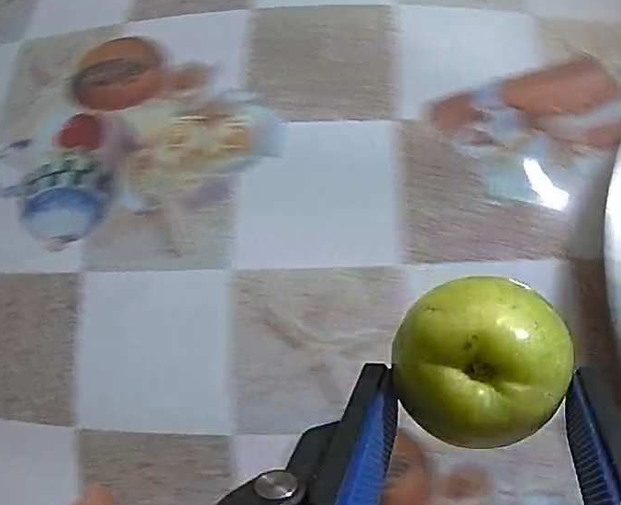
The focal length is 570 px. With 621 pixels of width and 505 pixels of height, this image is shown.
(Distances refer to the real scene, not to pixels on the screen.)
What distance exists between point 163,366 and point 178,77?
0.407 feet

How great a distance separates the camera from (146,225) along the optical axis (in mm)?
224

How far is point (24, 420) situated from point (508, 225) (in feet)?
0.70

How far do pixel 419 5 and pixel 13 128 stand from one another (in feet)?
0.67

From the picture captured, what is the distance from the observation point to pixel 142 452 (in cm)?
19.8

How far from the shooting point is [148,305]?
21.5 cm

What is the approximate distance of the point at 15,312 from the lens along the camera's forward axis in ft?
0.72

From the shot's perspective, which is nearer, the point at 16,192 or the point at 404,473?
the point at 404,473

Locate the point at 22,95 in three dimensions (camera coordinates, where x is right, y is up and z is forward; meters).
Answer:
(-0.151, 0.074, 0.251)

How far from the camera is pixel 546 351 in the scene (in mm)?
92

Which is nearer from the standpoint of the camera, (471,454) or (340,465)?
(340,465)

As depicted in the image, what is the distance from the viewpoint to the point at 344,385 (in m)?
0.20

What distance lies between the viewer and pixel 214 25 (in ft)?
0.81

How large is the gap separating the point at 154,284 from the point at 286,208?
60 mm

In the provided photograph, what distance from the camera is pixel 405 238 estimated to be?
0.21m

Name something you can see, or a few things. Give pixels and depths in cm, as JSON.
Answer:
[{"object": "tabletop", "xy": [327, 62], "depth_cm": 23.6}, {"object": "green apple", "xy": [481, 374], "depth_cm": 9.4}]

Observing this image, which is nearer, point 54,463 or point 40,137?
point 54,463

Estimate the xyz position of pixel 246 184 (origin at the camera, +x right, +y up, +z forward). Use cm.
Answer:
(-2.6, 2.7, 22.5)
